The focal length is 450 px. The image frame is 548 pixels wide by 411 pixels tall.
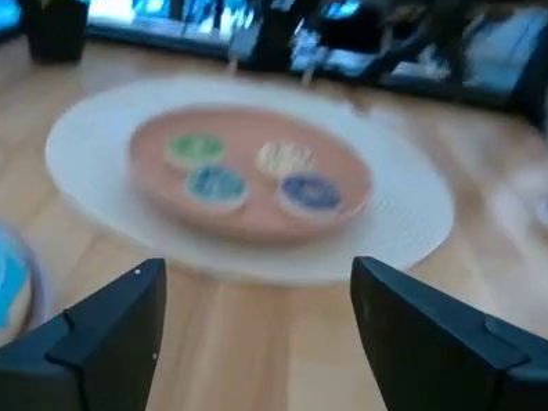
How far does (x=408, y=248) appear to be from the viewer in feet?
1.146

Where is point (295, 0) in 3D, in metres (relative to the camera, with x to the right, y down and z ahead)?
(0.027, -0.274, 0.604)

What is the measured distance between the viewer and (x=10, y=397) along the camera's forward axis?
4.1cm

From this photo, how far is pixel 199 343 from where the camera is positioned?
0.766 ft

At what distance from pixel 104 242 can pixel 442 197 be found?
1.012ft

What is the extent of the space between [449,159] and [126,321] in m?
0.506

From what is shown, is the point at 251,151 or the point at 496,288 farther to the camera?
the point at 251,151

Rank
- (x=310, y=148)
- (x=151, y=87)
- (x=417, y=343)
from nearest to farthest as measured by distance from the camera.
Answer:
(x=417, y=343), (x=310, y=148), (x=151, y=87)

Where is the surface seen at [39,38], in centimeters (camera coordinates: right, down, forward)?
(-28.4, -20.3, 51.2)

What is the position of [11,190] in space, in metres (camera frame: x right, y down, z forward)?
(-0.191, -0.011, 0.306)

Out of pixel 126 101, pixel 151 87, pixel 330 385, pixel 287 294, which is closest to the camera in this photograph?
pixel 330 385

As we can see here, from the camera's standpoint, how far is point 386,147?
20.23 inches

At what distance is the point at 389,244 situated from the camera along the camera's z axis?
347 mm

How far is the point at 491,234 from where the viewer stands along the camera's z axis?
39.8 centimetres

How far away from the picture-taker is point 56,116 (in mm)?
421

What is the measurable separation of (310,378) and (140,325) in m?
0.170

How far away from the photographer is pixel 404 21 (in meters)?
0.398

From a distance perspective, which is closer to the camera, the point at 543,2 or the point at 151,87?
the point at 543,2

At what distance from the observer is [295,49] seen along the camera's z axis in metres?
0.661

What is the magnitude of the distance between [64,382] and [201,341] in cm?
18.9

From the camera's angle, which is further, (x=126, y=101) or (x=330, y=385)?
(x=126, y=101)

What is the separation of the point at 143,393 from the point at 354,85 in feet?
2.219
